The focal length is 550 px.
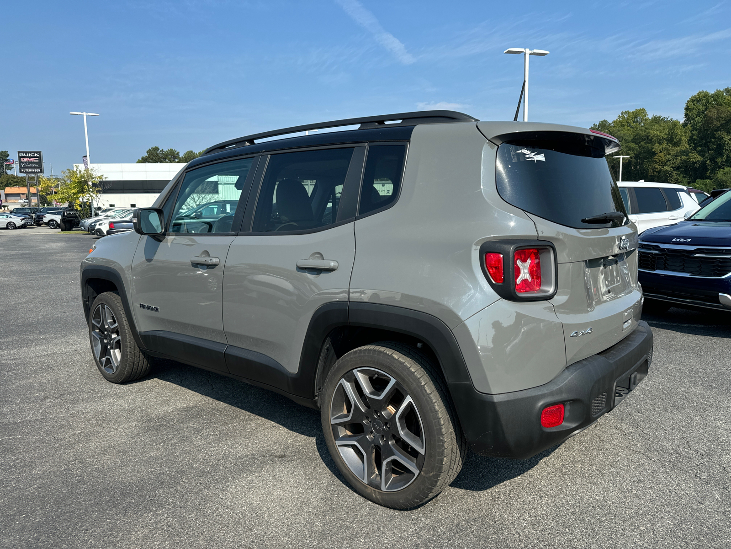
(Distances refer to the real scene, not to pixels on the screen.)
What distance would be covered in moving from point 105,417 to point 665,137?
82.7 metres

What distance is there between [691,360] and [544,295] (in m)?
3.52

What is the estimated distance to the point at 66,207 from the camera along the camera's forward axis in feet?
198

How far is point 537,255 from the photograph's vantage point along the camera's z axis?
93.5 inches

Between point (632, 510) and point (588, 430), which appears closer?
point (632, 510)

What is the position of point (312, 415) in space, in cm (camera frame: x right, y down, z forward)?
(-38, 100, 390)

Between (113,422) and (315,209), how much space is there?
2.16 metres

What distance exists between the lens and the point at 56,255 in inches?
731

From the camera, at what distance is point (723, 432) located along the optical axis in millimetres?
3490

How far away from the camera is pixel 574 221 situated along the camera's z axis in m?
2.58

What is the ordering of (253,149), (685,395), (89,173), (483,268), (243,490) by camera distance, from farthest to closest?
(89,173) → (685,395) → (253,149) → (243,490) → (483,268)

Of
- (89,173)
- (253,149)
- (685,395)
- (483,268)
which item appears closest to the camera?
(483,268)

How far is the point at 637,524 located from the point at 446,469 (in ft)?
3.02

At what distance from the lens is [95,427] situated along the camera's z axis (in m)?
3.73

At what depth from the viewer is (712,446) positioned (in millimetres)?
3291

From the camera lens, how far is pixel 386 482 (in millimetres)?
2689

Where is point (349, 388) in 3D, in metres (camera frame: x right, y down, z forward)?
(-0.08, 0.57, 2.76)

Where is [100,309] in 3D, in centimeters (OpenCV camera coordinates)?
(-223, 30, 462)

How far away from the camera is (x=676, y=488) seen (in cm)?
282

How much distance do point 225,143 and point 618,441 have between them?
3.25 metres

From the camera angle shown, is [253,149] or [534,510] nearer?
[534,510]

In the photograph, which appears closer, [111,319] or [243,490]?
[243,490]

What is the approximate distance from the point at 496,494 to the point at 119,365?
10.4ft
